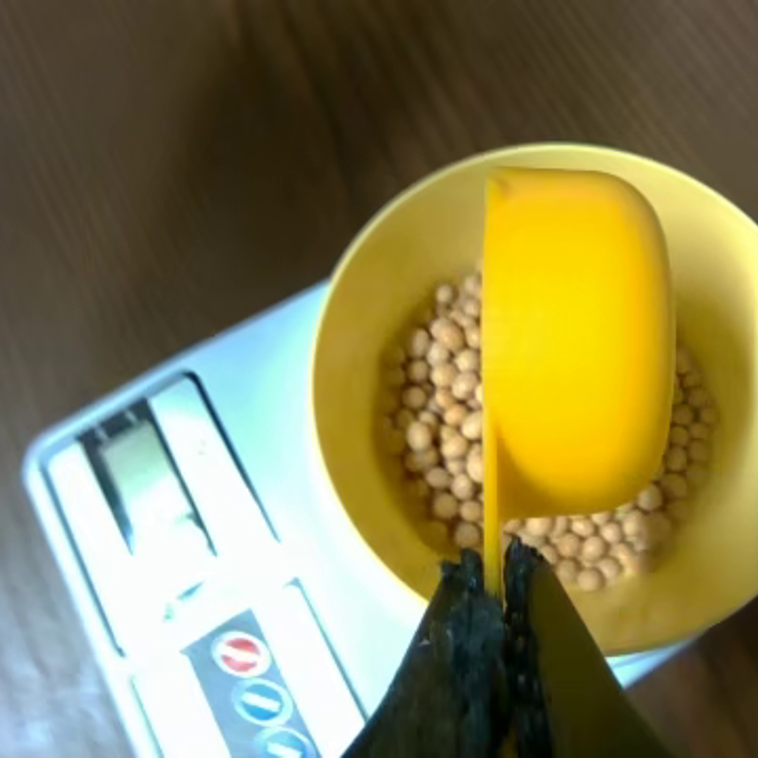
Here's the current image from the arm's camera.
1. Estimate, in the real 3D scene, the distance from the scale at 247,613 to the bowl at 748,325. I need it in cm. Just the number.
15.9
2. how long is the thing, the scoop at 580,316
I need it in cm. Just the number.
5.8
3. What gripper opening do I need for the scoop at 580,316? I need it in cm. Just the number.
3.0
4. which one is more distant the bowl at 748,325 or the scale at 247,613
scale
